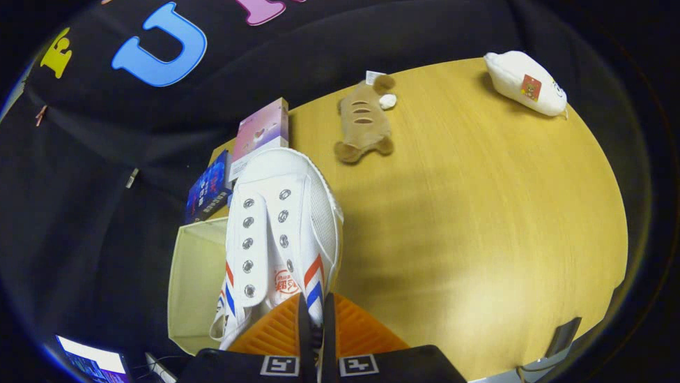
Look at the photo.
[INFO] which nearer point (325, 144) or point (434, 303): point (434, 303)
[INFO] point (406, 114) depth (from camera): 0.481 m
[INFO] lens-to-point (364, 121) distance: 0.431 m
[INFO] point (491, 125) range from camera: 0.374 m
